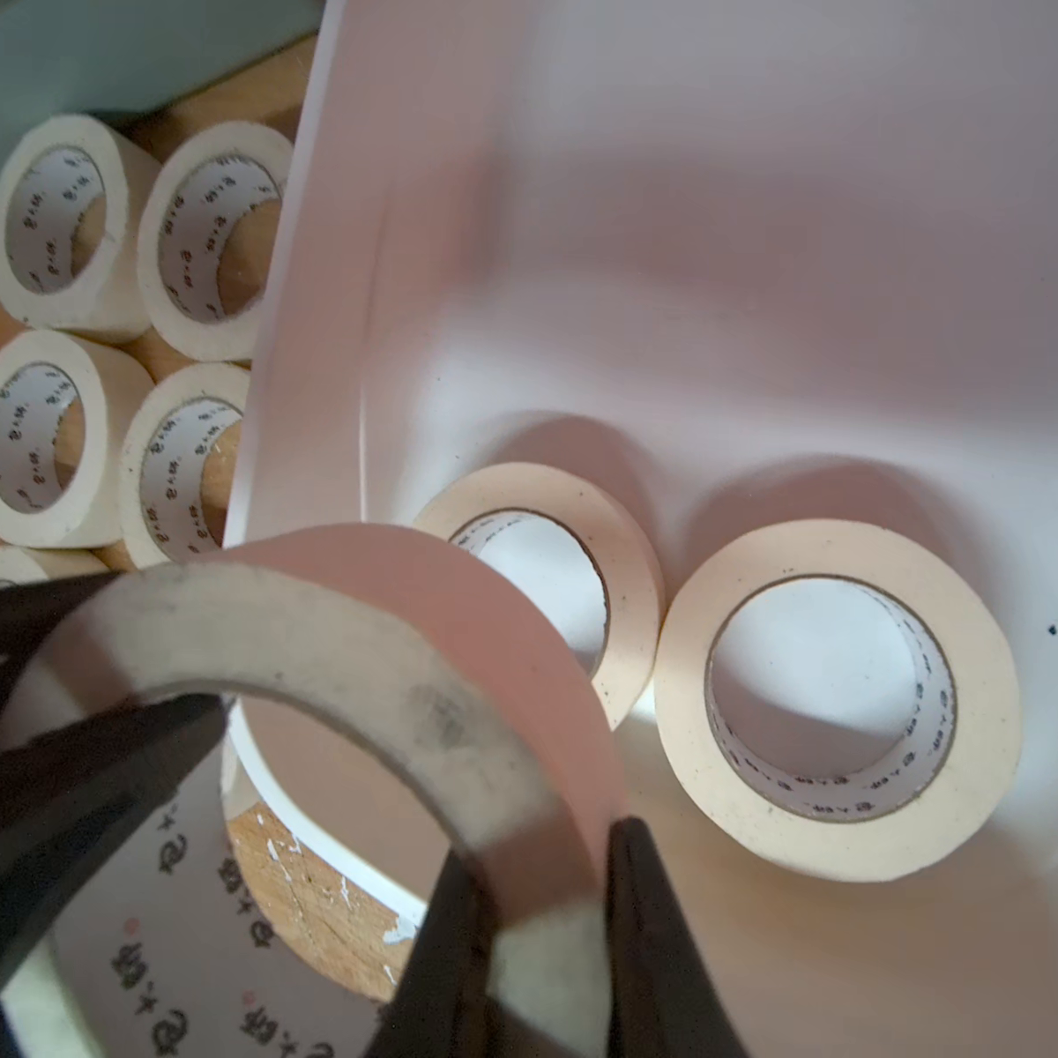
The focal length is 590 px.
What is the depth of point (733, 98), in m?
0.264
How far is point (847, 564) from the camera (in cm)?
20.8
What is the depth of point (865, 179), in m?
0.247
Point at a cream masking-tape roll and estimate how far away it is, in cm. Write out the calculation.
Pixel: (70, 163)
Endpoints: (64, 329), (77, 115)
Apparent size = √((77 - 64)² + (329 - 115)²) = 214 px
Actual size ≈ 12.1 cm
Depth = focal length · actual size / apparent size = 590 · 12.1 / 214 = 33.4 cm
